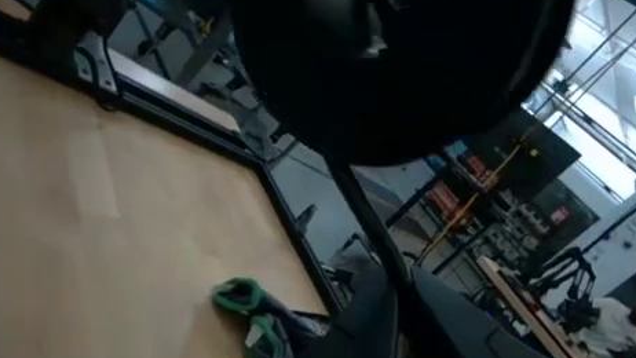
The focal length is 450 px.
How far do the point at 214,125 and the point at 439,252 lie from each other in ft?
8.727

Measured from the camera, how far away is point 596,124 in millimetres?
4625

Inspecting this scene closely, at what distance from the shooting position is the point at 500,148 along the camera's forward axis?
2.787m

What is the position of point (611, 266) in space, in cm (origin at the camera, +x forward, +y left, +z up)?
(420.1, -298.1, -88.2)

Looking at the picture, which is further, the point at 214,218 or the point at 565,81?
the point at 565,81

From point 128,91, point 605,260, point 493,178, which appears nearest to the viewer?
point 128,91

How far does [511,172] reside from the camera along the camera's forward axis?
8.683ft

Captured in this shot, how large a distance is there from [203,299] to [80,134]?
0.246 m

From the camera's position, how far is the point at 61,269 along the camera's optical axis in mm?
389

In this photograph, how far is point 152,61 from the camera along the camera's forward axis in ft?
10.262

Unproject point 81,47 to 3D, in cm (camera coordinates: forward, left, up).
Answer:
(62.5, 30.7, 17.1)

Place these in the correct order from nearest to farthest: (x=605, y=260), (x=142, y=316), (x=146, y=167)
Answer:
(x=142, y=316)
(x=146, y=167)
(x=605, y=260)

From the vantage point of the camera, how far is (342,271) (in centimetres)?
282.8

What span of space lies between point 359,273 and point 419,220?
4.920 feet

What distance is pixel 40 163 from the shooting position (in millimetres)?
469

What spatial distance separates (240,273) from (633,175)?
5.060 m

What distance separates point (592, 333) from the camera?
8.855 feet

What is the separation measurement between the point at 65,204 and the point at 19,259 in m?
0.090

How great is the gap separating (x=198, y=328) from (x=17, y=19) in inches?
17.76

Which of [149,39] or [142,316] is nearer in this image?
[142,316]

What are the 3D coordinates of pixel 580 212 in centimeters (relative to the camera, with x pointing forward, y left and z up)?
(447.0, -278.3, -35.4)

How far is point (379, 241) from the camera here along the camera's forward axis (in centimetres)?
9.6

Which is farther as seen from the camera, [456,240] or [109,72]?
[456,240]
